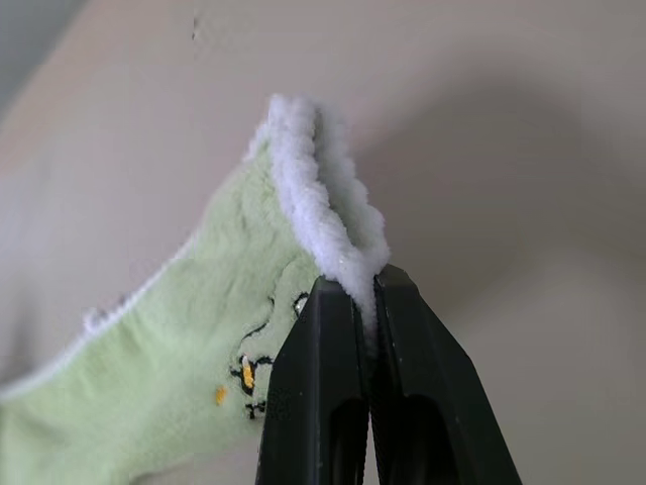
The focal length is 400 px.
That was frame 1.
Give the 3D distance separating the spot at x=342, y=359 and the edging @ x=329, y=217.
34 mm
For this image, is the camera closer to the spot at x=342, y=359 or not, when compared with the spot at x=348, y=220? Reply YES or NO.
YES
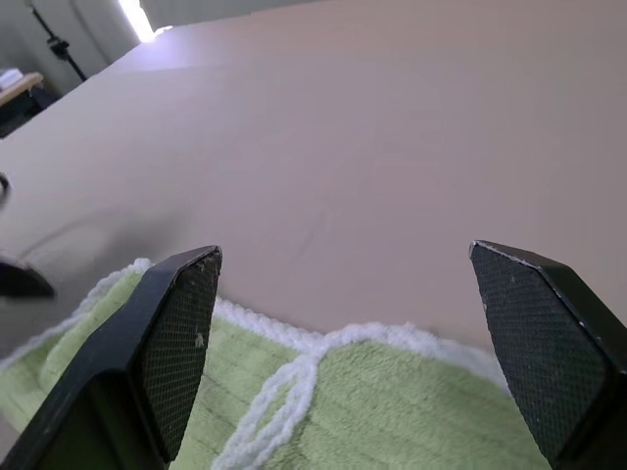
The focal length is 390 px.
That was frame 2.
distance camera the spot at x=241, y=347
196 mm
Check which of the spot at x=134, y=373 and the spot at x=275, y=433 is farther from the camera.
The spot at x=275, y=433
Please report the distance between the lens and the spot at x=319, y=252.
228 mm
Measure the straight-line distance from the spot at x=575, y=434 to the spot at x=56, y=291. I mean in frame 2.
324 mm
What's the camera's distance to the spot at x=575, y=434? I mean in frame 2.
63 mm
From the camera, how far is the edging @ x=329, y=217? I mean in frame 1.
88 mm
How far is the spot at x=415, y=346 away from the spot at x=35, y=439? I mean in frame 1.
329 mm
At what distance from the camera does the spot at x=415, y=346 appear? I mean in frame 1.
67 mm
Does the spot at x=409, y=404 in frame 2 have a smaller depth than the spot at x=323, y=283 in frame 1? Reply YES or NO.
NO
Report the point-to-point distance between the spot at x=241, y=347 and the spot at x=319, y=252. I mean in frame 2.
70 mm
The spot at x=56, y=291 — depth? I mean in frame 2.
288 mm
